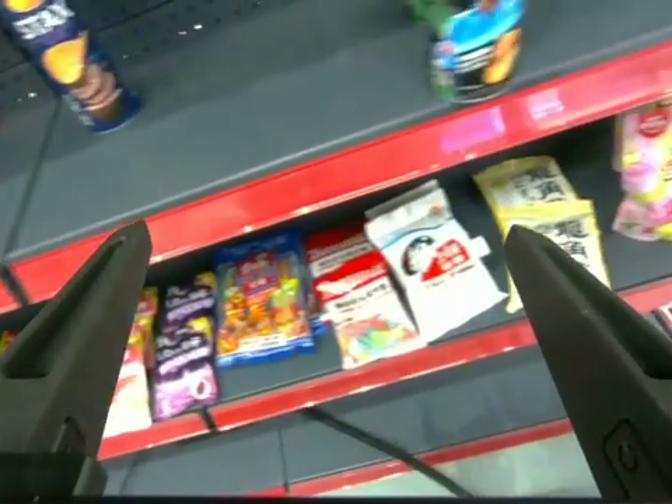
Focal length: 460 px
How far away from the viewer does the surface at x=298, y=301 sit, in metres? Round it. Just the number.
0.74

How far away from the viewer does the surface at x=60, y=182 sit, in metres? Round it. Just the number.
0.44

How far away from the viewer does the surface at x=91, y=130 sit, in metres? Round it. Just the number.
0.50

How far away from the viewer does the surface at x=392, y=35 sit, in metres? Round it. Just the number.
0.45

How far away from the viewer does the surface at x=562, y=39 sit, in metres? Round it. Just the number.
0.37

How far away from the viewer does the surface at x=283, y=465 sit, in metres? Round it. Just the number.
0.99

